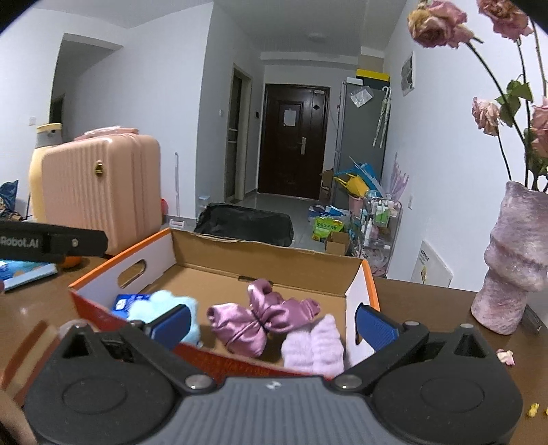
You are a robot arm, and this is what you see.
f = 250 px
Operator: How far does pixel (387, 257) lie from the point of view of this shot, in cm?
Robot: 188.6 cm
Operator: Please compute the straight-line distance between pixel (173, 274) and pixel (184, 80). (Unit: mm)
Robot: 2729 mm
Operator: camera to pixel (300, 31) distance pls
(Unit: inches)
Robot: 103.6 in
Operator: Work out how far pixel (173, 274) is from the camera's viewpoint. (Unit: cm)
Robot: 41.0 cm
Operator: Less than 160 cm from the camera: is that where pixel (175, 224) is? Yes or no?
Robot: no
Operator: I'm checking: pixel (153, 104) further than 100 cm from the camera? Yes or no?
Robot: yes
